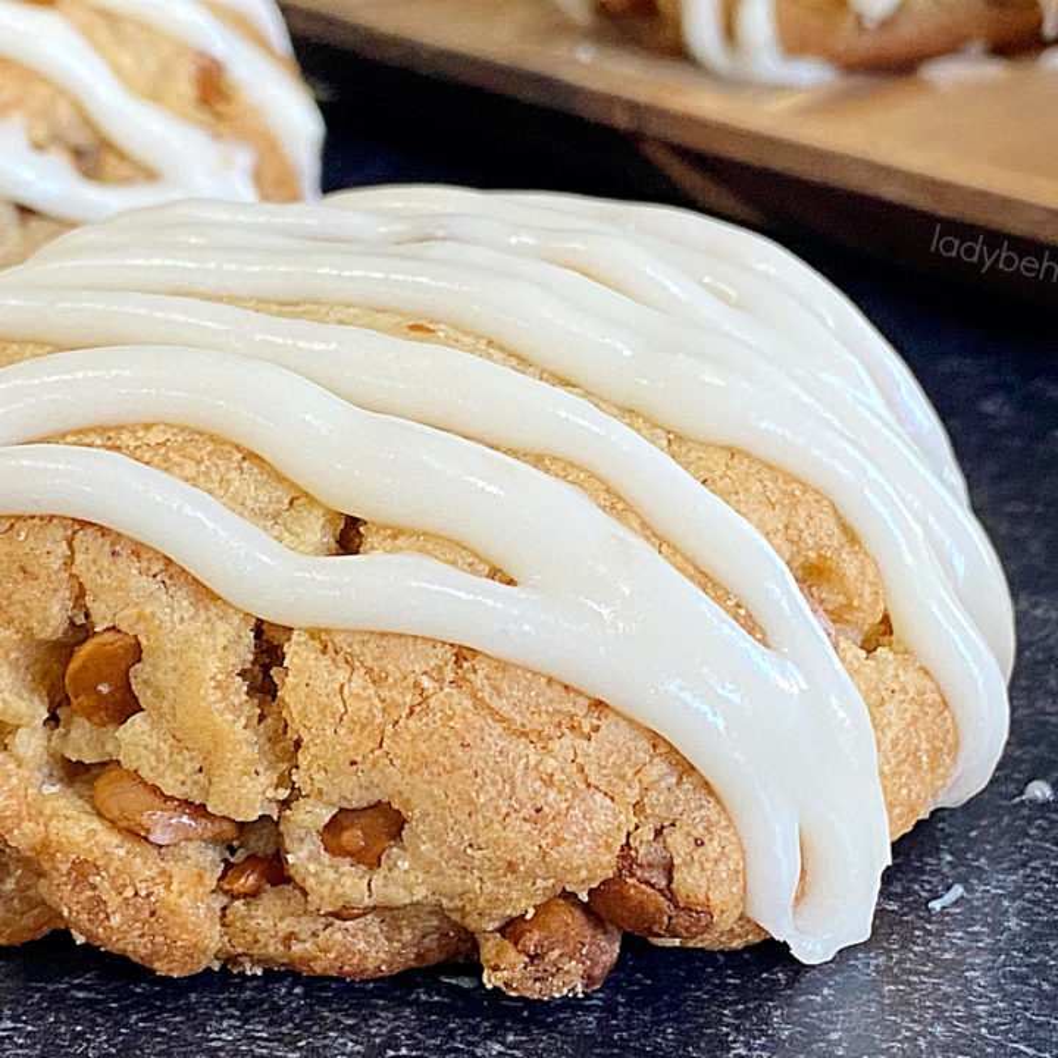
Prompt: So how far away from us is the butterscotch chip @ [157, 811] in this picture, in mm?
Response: 181

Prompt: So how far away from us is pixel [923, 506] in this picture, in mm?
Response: 196

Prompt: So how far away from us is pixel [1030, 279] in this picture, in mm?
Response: 270

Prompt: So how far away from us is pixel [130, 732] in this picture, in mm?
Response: 181

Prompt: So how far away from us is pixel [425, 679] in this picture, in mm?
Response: 177

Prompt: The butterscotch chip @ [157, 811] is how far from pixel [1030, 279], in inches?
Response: 5.1

